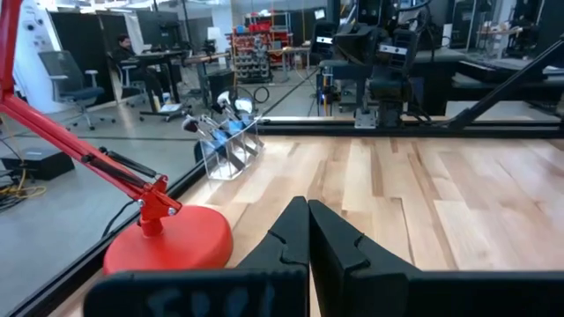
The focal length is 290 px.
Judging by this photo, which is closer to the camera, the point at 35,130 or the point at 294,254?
the point at 294,254

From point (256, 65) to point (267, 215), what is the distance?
472.5 cm

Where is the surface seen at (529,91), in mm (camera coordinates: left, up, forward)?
(-706, 202, 814)

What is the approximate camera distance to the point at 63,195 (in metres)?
2.37

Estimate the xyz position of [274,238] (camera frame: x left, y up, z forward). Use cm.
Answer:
(0.3, -2.0, 7.3)

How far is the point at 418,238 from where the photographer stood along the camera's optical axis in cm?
34.9

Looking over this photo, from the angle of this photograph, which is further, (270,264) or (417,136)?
(417,136)

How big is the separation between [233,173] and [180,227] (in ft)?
0.66

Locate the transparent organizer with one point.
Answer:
(216, 163)

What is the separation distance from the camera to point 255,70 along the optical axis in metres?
4.82

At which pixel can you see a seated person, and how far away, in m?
(126, 46), 4.079 m

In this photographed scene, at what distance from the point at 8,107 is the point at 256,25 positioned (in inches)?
190.36

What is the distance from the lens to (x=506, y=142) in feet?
1.94

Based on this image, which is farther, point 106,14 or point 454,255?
point 106,14

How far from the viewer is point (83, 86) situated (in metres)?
4.05

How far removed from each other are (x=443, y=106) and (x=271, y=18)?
430.0 cm

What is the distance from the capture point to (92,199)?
226.7 centimetres

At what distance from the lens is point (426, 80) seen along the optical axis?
90.6 cm

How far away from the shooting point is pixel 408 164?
0.54 m
